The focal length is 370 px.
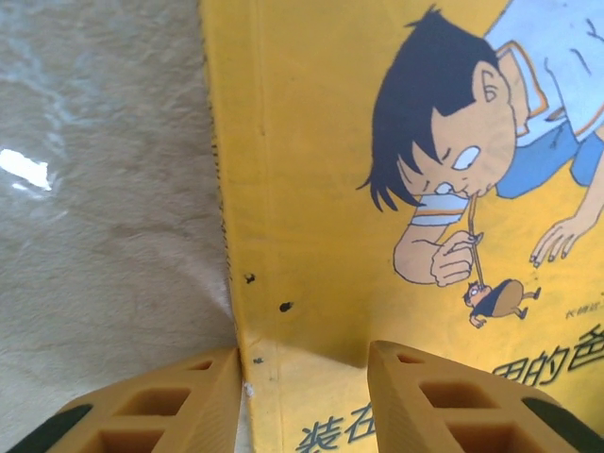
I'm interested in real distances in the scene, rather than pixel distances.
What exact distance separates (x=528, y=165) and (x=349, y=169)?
1.77 inches

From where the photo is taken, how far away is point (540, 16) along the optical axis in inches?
2.83

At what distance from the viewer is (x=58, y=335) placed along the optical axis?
82 millimetres

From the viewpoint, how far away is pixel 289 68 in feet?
0.213

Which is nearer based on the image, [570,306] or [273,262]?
[273,262]

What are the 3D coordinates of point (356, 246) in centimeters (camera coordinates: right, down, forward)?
(1.3, 0.5, 8.3)

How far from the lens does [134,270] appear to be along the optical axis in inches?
3.16

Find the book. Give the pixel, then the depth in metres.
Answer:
(331, 189), 0.076 metres

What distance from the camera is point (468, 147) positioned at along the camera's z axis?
0.080 m

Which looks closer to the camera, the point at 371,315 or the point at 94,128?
the point at 94,128

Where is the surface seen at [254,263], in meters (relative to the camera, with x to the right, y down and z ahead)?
(-0.009, 0.008, 0.078)

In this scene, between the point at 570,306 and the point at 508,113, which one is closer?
the point at 508,113

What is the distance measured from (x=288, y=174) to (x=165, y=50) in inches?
1.22

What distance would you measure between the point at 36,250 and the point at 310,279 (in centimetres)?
5.7

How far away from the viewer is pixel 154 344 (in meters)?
0.090

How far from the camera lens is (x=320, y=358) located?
0.094m

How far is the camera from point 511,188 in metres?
0.087

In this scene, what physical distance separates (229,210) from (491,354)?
9.2 centimetres
